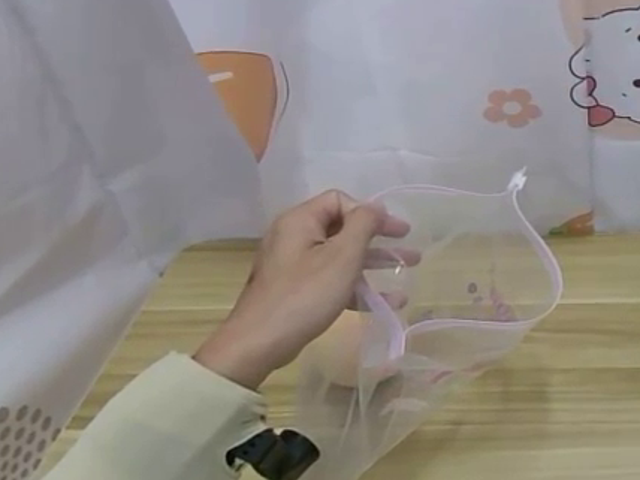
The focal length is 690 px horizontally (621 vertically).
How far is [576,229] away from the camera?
2.276 ft

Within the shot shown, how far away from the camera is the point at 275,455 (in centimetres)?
39.5

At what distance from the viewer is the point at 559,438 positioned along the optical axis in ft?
1.72

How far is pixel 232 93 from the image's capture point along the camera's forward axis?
1.946ft

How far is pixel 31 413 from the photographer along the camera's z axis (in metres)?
0.62

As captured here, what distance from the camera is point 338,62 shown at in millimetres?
624

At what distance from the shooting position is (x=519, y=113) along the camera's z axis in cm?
59.0

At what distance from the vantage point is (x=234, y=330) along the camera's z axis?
14.92 inches

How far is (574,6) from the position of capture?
0.50m
